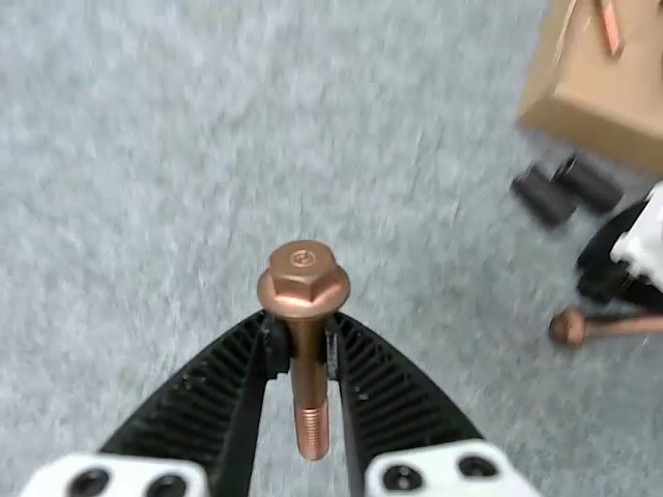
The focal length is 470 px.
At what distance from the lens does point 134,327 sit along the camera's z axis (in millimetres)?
248

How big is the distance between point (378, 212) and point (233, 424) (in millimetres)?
188

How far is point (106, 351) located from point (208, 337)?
53mm

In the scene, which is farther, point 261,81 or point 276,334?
point 261,81

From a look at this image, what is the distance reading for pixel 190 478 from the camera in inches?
2.87

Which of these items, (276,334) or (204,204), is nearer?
(276,334)

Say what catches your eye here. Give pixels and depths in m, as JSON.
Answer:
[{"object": "copper-coloured hex flange bolt", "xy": [304, 311], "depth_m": 0.116}]

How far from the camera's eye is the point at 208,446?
0.083 meters

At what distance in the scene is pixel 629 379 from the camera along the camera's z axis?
0.833 feet

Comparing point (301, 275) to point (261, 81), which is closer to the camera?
point (301, 275)

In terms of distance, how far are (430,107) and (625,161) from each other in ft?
0.381

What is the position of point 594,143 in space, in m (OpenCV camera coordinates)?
(0.156, -0.056, 0.268)

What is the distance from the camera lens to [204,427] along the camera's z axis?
88 millimetres

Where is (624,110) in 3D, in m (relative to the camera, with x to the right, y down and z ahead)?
(0.157, -0.068, 0.243)

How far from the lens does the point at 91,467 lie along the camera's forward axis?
0.243 ft

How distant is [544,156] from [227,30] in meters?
0.200

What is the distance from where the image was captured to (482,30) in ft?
0.938

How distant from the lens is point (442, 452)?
0.251ft
